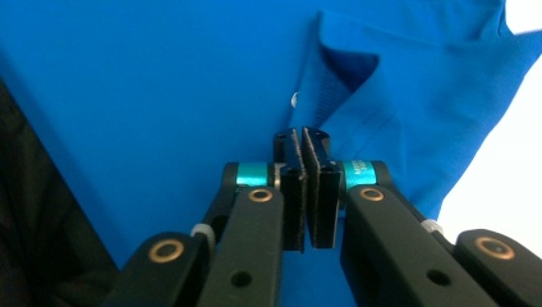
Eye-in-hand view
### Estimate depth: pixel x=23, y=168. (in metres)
Around 0.269 m.

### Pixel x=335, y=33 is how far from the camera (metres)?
Around 0.164 m.

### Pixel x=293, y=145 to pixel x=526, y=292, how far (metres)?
Around 0.069 m.

